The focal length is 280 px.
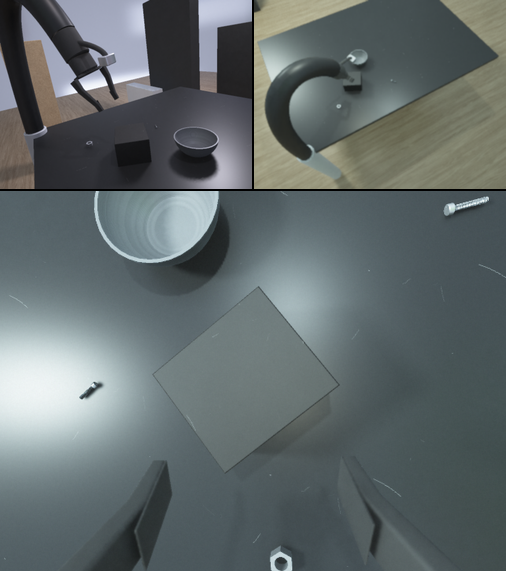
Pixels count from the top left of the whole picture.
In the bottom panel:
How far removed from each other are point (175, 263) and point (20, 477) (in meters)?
0.285

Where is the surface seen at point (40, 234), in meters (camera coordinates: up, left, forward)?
(0.163, 0.238, 0.317)

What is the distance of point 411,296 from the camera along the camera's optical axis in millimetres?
257

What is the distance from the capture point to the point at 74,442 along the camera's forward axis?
30.2 cm

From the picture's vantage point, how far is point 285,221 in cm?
27.6

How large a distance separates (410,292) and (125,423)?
1.007ft

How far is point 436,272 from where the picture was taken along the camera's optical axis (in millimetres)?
254

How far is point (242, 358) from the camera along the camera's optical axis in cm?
20.5

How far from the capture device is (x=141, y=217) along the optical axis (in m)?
0.289

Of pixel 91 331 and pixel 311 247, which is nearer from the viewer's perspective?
pixel 311 247

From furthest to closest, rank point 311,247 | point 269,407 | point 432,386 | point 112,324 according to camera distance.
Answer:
point 112,324, point 311,247, point 432,386, point 269,407

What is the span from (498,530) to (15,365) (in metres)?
0.503

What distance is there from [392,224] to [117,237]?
0.260 meters

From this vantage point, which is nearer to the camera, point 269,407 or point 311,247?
point 269,407

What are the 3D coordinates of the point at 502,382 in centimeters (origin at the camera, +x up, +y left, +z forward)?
(-0.2, -22.0, 24.3)

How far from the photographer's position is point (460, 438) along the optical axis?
0.247 meters

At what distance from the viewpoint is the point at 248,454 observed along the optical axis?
202 mm
